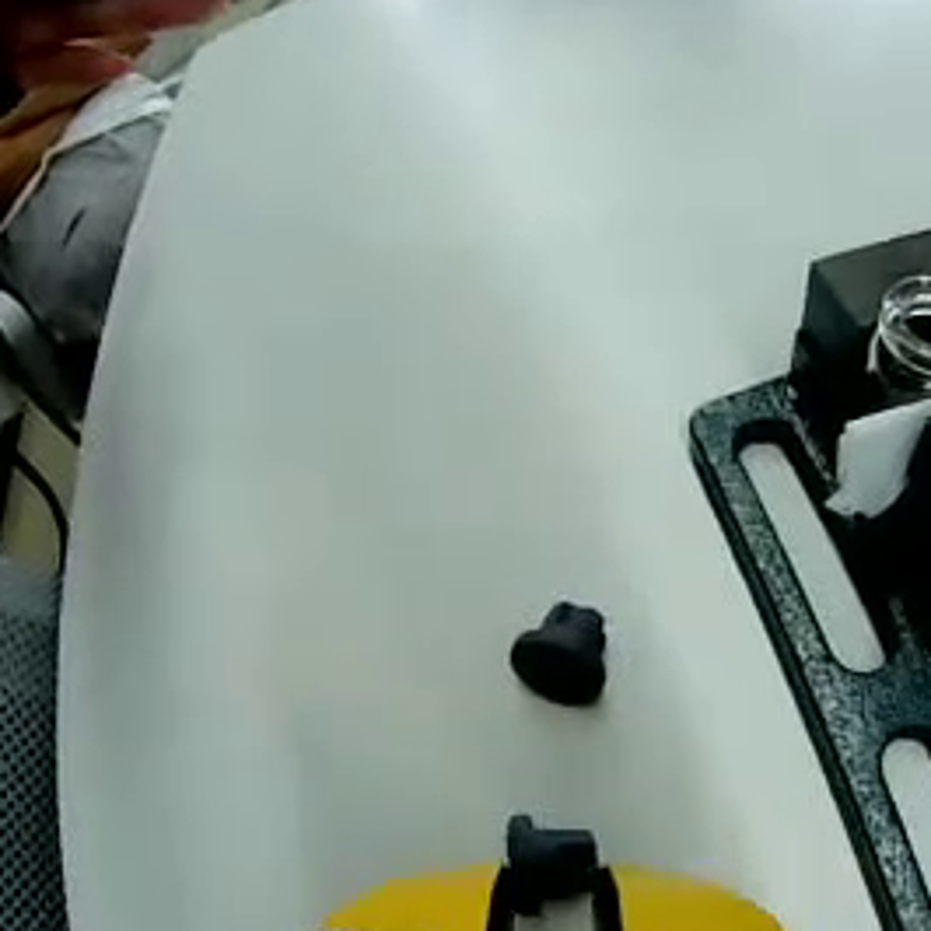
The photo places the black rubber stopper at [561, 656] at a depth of 13.4 cm.
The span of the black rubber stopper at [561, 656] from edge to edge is 1.7 cm.
